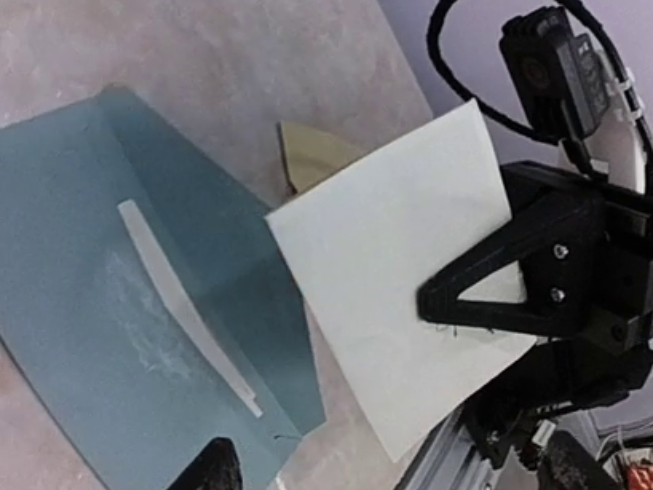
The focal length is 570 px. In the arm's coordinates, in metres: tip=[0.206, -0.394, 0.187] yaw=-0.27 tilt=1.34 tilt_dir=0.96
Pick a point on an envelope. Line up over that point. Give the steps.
Envelope: at (48, 248)
Where the gripper would land: (38, 485)
Offset right in the picture ~ -0.025 m
Offset up in the picture ~ 0.100 m
Picture right, in the arm's axes = (cos(yaw), sin(yaw)) = (cos(-0.27), sin(-0.27)) = (0.964, -0.267)
Picture up, in the arm's axes = (-sin(yaw), cos(yaw)) = (0.267, 0.964)
Move = offset right * picture right + offset up * picture up = -0.025 * (0.964, -0.267) + 0.100 * (0.267, 0.964) = (0.003, 0.103) m
Target = tip + move = (0.206, -0.394) + (0.003, 0.103) = (0.209, -0.291) m
Length of the move = sqrt(0.003**2 + 0.103**2) = 0.103 m
Lined up to begin with (within 0.02 m)? 0.103 >= 0.02, so no
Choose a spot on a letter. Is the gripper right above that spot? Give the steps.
Letter: at (374, 248)
Where the gripper would land: (38, 485)
Offset right in the picture ~ 0.041 m
Offset up in the picture ~ 0.084 m
Picture right, in the arm's axes = (cos(yaw), sin(yaw)) = (cos(-0.27), sin(-0.27)) = (0.964, -0.267)
Picture up, in the arm's axes = (-sin(yaw), cos(yaw)) = (0.267, 0.964)
Move = offset right * picture right + offset up * picture up = 0.041 * (0.964, -0.267) + 0.084 * (0.267, 0.964) = (0.062, 0.070) m
Target = tip + move = (0.206, -0.394) + (0.062, 0.070) = (0.268, -0.324) m
Length of the move = sqrt(0.062**2 + 0.070**2) = 0.094 m
Lined up (within 0.02 m)? 0.094 >= 0.02, so no
